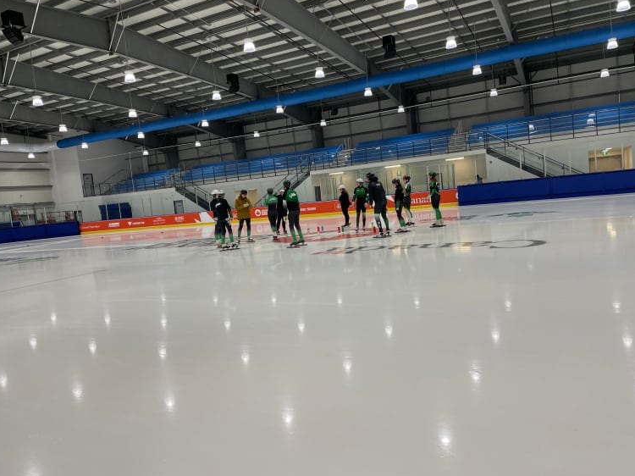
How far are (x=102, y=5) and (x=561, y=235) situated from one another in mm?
16923

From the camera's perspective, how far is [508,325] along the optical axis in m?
3.41

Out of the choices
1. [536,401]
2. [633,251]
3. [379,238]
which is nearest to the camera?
[536,401]

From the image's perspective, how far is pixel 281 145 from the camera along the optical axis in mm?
38246

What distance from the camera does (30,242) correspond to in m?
26.1

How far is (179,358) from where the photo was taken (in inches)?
134

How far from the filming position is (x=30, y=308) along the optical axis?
5.91m

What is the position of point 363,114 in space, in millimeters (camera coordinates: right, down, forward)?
(3518, -9378, 33458)

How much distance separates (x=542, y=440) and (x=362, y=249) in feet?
24.1

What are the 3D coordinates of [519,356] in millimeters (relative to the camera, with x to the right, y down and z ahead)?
(1293, 756, 2806)

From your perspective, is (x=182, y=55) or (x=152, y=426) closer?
(x=152, y=426)

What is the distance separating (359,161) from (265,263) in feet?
75.0

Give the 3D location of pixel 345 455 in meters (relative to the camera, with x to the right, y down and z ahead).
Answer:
(0.12, 0.95, 1.92)

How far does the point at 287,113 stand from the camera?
32711 millimetres

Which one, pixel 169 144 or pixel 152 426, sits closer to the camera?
pixel 152 426

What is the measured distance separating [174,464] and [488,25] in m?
24.8

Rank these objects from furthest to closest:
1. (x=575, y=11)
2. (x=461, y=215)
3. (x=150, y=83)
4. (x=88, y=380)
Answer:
(x=150, y=83) → (x=575, y=11) → (x=461, y=215) → (x=88, y=380)

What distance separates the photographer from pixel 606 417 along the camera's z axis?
2009mm

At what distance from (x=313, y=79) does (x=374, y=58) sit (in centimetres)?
520

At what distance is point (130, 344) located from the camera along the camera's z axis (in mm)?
3915

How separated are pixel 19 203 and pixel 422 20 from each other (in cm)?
3358

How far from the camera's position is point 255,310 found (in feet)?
15.5

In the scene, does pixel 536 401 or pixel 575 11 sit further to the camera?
pixel 575 11
